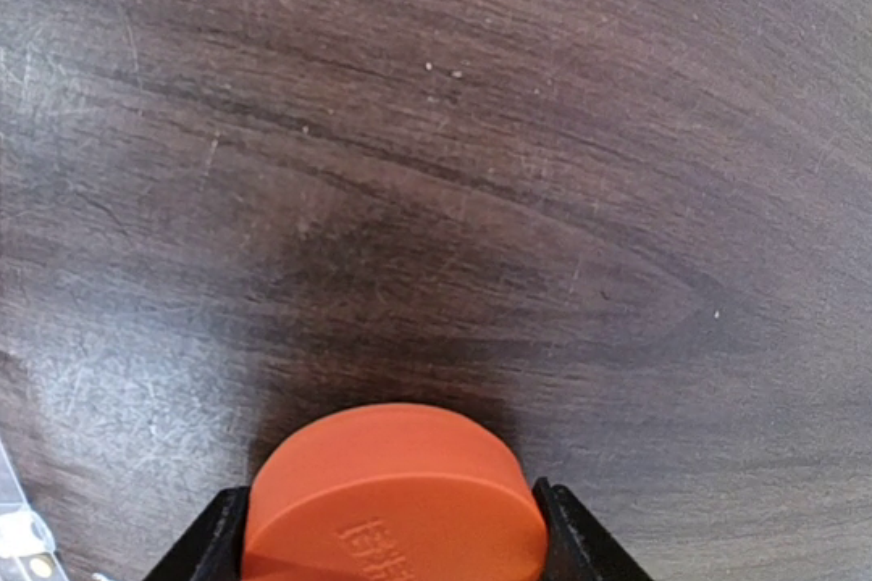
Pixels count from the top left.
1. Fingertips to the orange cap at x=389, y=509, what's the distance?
About 26 mm straight-line.
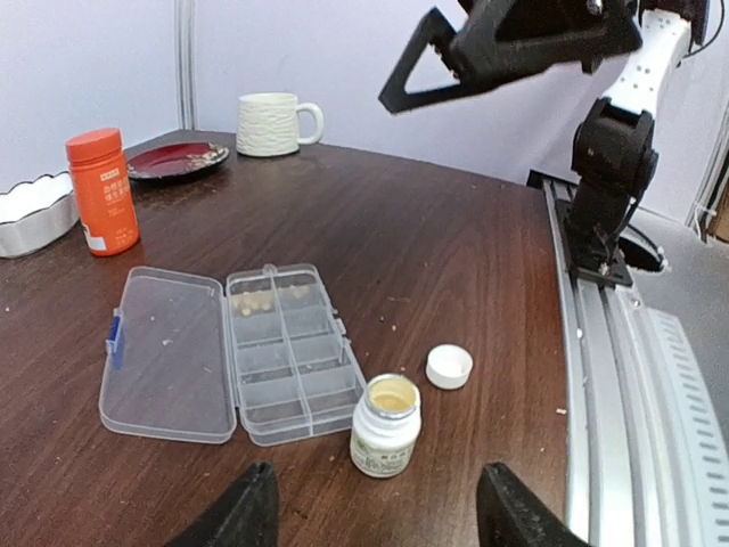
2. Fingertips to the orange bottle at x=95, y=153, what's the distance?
About 312 mm straight-line.
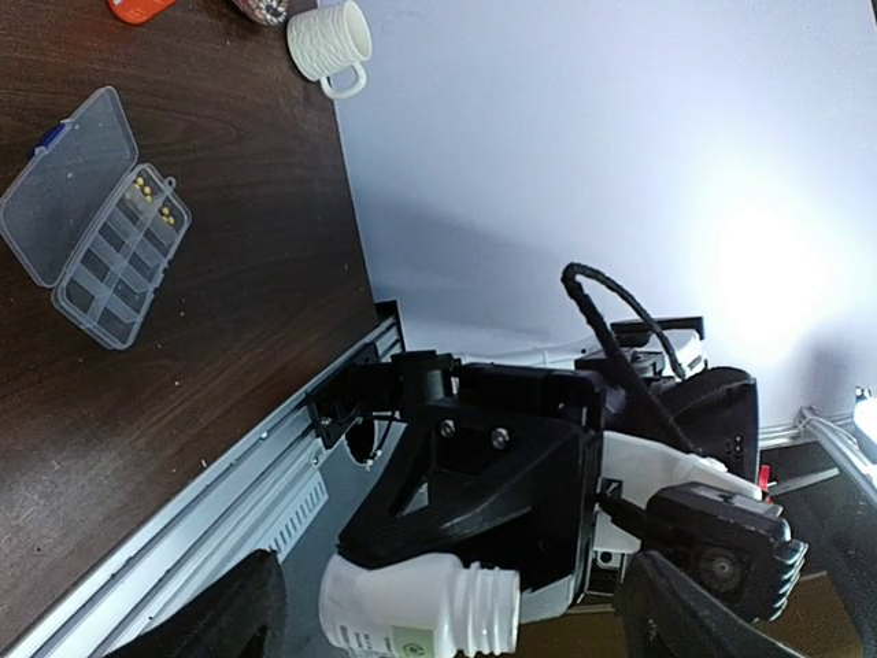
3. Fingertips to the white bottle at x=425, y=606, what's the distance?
About 9 mm straight-line.
